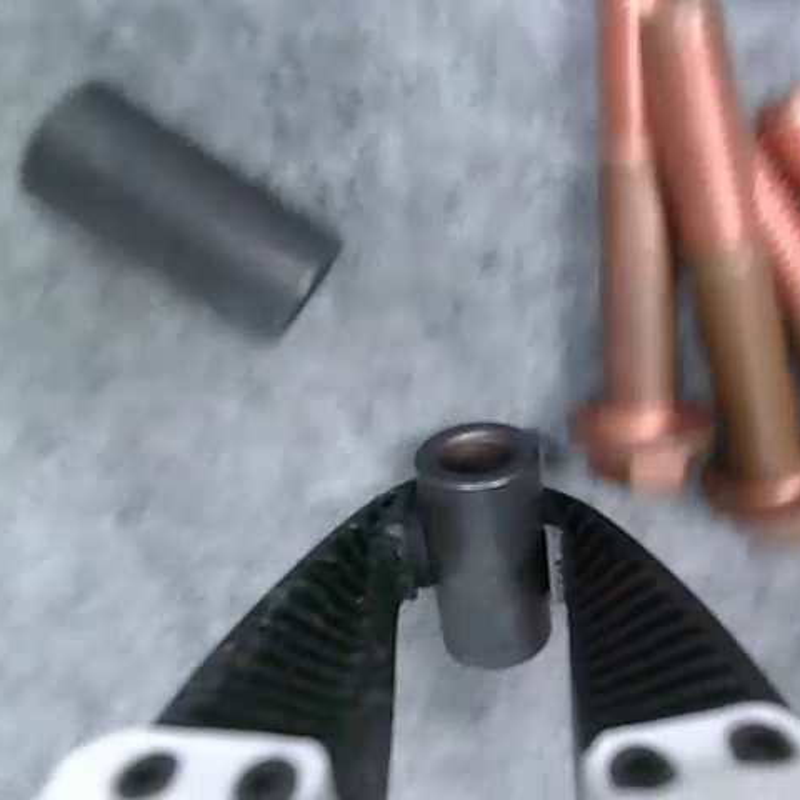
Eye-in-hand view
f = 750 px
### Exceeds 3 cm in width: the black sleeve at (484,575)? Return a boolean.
false

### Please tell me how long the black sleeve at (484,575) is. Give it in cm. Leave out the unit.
4.0

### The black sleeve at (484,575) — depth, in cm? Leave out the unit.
11.3

